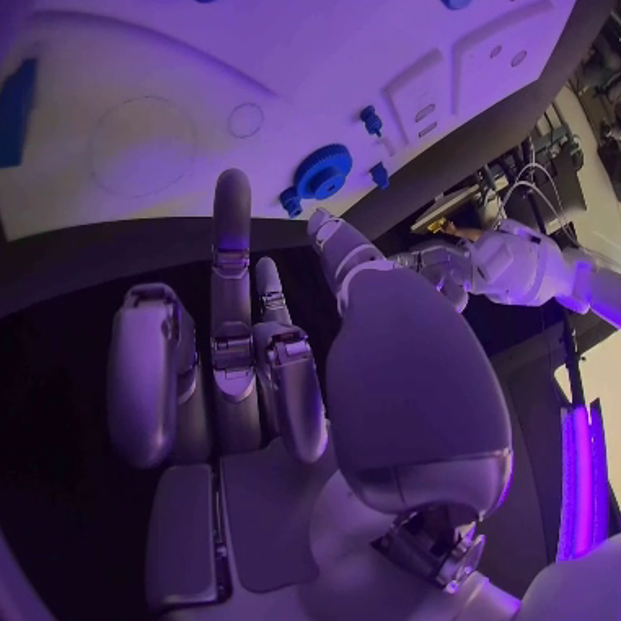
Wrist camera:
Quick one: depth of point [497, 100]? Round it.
About 7 in.
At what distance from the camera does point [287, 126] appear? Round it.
About 5 in.
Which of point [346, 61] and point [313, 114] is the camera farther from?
Point [313, 114].
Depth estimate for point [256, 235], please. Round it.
About 12 in.
